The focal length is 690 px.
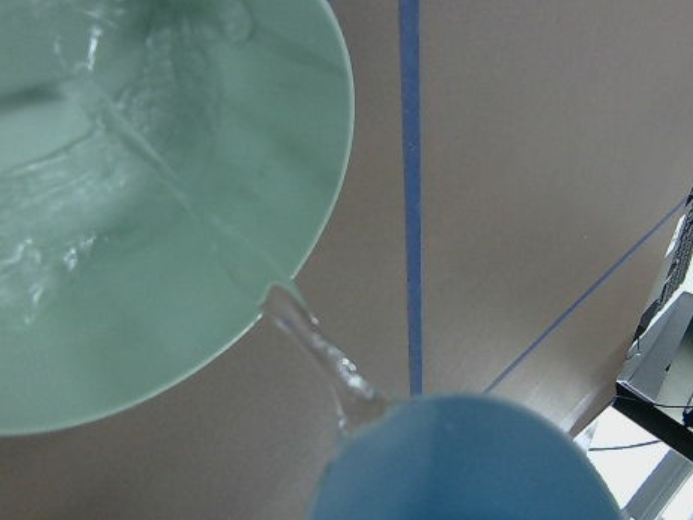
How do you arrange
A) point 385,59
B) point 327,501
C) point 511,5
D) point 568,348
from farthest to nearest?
point 568,348
point 511,5
point 385,59
point 327,501

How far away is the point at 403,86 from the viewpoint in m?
0.26

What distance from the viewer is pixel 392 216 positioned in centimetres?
30.9

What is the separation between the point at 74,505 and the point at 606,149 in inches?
14.57

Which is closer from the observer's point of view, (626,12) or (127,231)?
(127,231)

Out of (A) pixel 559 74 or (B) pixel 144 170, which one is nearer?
(B) pixel 144 170

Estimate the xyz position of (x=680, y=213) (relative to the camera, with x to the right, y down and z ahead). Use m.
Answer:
(0.345, -0.048, 0.692)

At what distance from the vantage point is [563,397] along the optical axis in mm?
767

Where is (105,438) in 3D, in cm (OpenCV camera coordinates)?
(-8.6, 6.4, 25.4)

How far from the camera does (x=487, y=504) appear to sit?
0.551 feet

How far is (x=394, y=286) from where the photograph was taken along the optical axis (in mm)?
346

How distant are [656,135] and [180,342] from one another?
43.5 centimetres

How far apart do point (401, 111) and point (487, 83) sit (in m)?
0.06

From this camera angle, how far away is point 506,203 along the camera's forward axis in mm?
384

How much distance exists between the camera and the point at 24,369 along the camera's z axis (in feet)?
0.55

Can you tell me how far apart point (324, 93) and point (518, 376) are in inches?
18.54

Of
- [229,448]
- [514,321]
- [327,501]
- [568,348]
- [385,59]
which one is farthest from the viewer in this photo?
[568,348]

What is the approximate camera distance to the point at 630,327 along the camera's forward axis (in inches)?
32.58

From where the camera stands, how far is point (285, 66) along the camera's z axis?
173 mm

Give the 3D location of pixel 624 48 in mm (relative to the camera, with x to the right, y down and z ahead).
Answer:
(160, -122, 385)

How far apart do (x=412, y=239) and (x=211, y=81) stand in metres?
0.16

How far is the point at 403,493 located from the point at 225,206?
9.2 centimetres

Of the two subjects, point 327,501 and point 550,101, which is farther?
point 550,101
